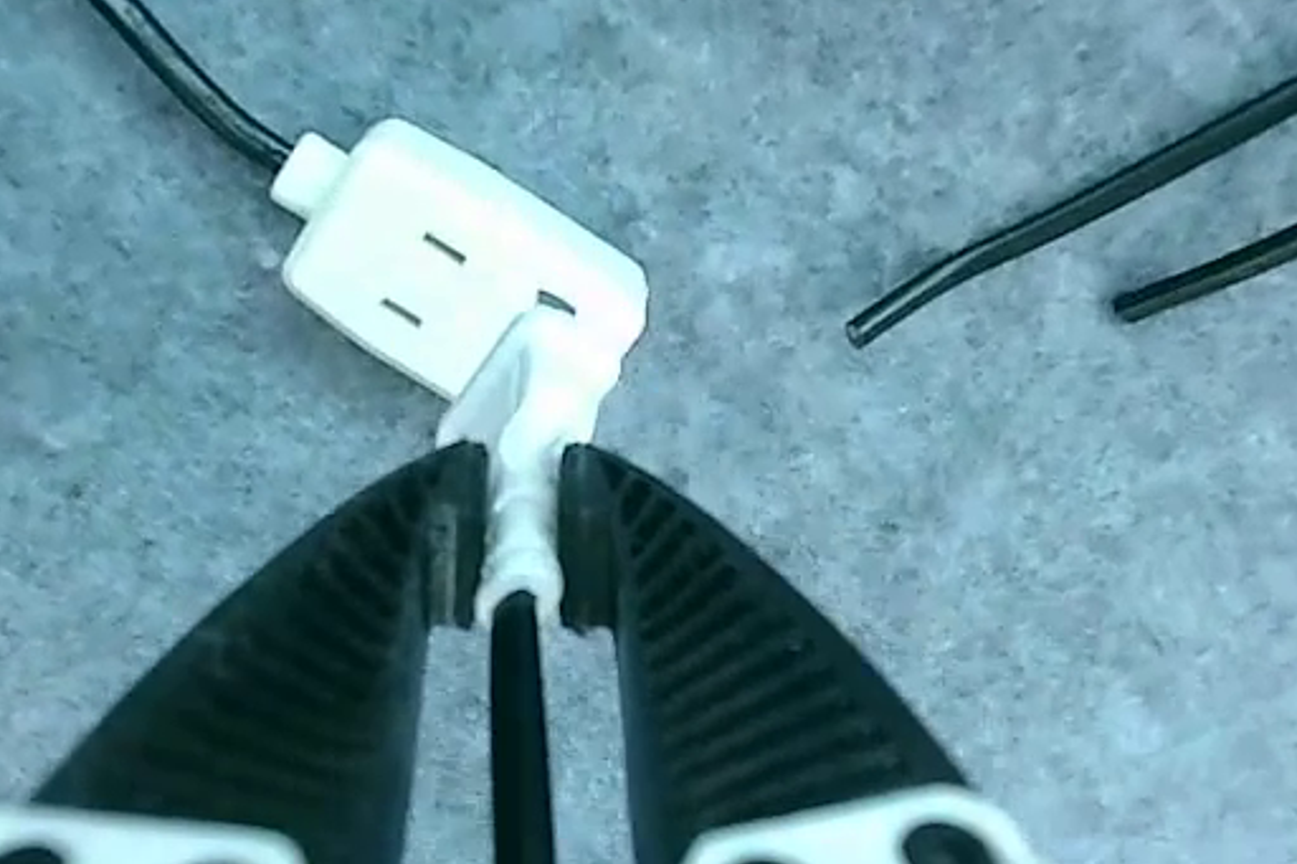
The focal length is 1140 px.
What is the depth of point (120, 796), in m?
0.08
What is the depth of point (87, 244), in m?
0.18
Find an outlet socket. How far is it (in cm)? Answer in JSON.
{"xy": [434, 272], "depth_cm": 16.6}
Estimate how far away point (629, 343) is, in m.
0.17
